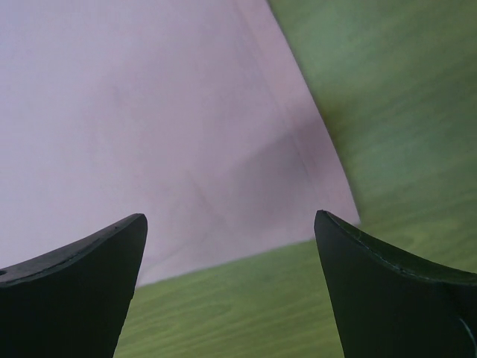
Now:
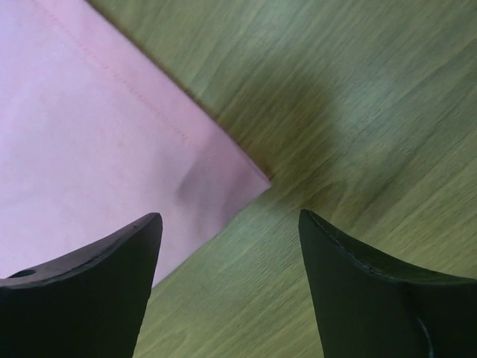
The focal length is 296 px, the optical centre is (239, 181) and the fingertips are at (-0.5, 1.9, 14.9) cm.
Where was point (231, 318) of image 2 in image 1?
[275, 307]
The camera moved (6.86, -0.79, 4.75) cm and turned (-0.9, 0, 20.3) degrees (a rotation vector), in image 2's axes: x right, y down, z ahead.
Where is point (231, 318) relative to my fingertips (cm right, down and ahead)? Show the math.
In image 1: (275, 307)
Lens distortion: small
Corrected for the turn = (275, 307) rotated by (0.9, 0, -20.3) degrees = (315, 282)
Shift in x = 315 - 231 = 84 px
Pixels from centre = 315 - 239 = 76 px
Depth = (focal length × move right - pixels from centre × move ahead) / shift = (296 × 6.86 - 76 × 4.75) / 84 = (2030.56 - 361) / 84 = 1669.56 / 84 = 19.9 cm
Right of the camera = (x - centre x) × depth / focal length = (231 - 239) × 19.9 / 296 = -0.5 cm
Down from the camera = (y - centre y) × depth / focal length = (318 - 181) × 19.9 / 296 = 9.2 cm
From the fingertips = (right, down, depth) - fingertips = (-0.5, 9.2, 19.9) - (-0.5, 1.9, 14.9) = (0.0, 7.3, 5.0) cm
Between the fingers? no
